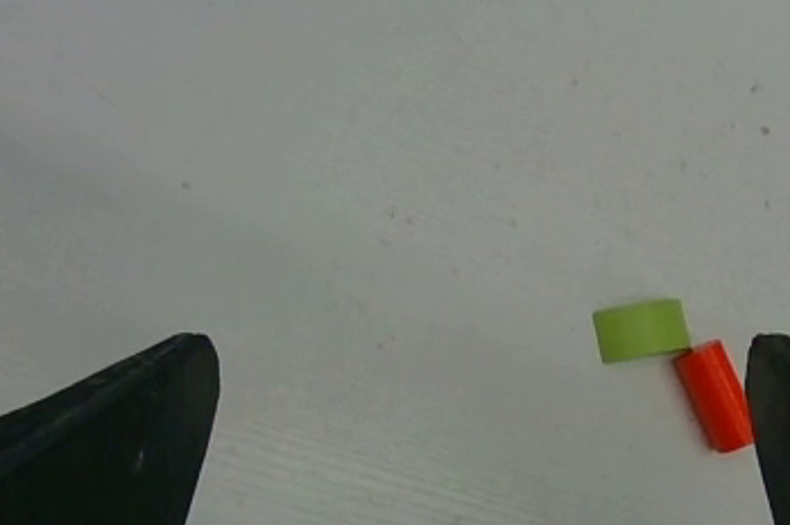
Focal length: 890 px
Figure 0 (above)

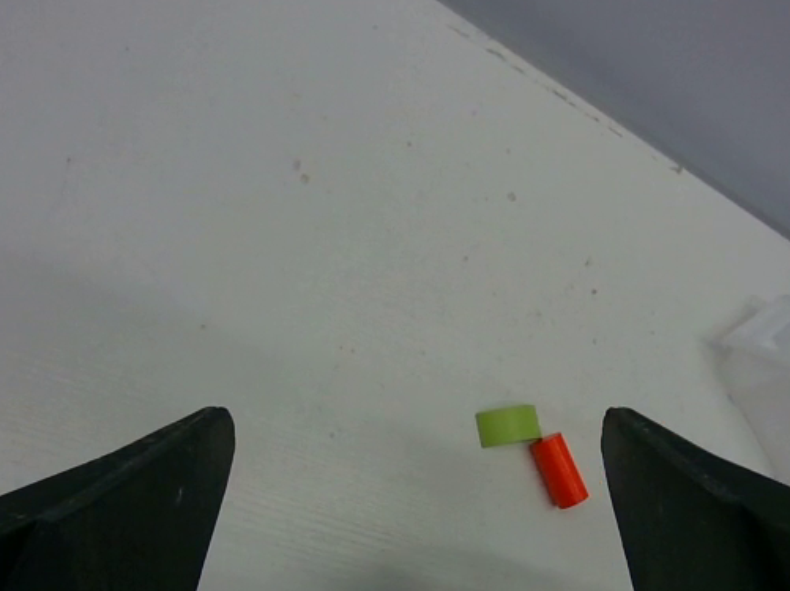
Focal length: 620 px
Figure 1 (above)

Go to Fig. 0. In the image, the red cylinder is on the right.
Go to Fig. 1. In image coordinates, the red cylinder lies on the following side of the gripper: right.
